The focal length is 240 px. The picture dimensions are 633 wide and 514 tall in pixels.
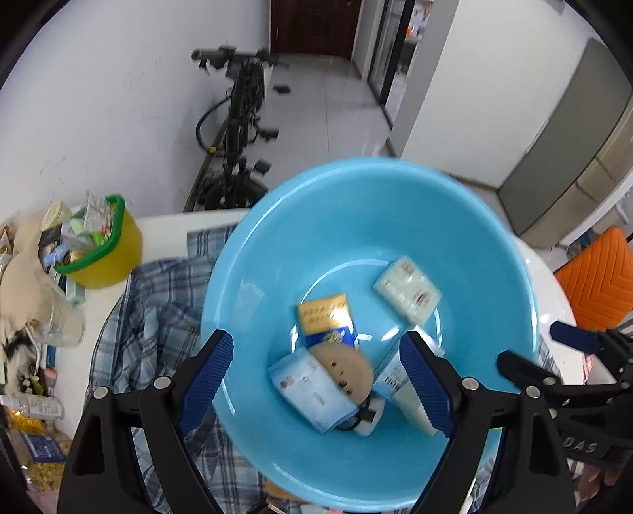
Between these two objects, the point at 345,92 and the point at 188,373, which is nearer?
the point at 188,373

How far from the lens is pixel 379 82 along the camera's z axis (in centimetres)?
187.7

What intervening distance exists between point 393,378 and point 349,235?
15.7 cm

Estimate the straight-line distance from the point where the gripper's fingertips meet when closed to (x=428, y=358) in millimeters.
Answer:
65

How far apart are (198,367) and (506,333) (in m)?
0.263

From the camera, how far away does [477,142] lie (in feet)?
3.833

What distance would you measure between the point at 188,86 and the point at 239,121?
592 millimetres

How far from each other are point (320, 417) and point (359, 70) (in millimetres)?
3440

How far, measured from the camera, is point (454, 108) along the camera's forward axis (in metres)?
0.996

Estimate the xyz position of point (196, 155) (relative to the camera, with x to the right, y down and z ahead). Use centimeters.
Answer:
(-68.9, -64.5, 116.9)

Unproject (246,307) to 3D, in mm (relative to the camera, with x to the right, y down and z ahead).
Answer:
(-52, 30, 175)

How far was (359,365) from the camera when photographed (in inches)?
8.50

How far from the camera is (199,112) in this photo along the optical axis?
1.078 metres

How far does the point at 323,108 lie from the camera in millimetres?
1749

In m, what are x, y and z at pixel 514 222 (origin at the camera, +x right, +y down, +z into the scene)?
(1.479, -0.334, 1.340)

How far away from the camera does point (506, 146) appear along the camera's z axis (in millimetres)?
1118

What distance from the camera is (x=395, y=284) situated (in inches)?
10.23

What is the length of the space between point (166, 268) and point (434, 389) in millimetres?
287

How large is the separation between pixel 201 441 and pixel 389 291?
267 mm

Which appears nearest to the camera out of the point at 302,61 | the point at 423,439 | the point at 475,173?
the point at 423,439

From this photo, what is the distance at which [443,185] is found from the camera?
0.203m

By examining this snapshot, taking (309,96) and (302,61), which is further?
(302,61)

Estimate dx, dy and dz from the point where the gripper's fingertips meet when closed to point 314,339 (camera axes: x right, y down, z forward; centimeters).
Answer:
(-0.1, 3.6, 9.9)

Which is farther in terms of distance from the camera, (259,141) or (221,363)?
(259,141)

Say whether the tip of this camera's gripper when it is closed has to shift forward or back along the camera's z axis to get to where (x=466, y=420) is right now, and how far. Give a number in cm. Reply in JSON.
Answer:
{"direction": "back", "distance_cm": 8.0}

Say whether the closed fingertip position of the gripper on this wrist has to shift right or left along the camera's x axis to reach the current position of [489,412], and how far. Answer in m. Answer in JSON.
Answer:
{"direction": "right", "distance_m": 0.054}

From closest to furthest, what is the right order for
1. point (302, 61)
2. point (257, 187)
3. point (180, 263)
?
point (180, 263), point (257, 187), point (302, 61)
